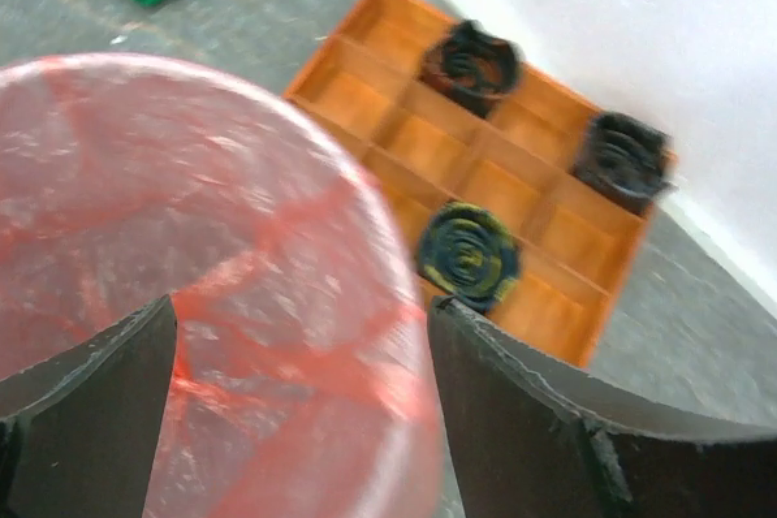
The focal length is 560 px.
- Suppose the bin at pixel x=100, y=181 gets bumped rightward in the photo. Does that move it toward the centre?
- yes
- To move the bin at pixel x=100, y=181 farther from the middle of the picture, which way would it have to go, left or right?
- left
